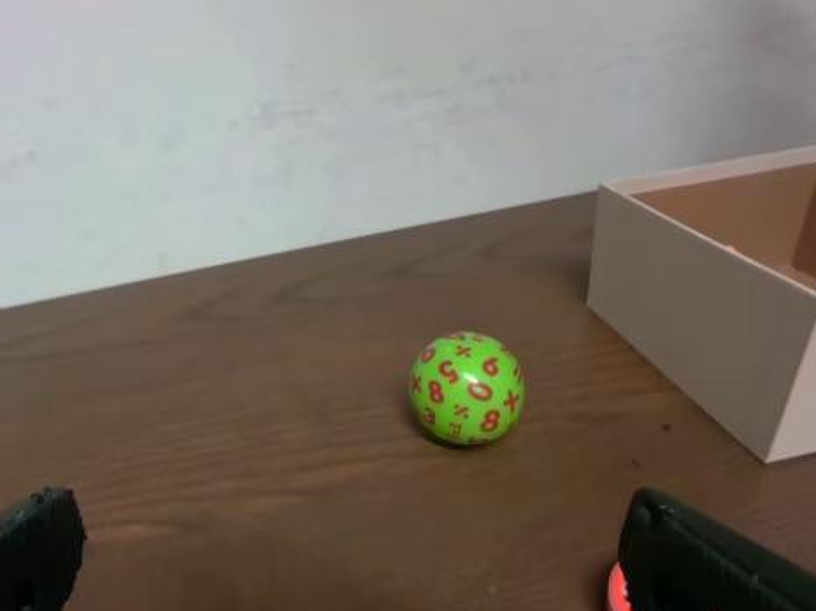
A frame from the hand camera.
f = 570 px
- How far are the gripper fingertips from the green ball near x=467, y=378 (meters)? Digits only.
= 0.224
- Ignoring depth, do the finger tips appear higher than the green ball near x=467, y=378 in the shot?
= no
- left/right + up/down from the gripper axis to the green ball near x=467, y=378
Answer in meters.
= 0.069 right, then 0.093 down
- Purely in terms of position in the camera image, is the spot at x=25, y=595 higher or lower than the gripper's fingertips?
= lower
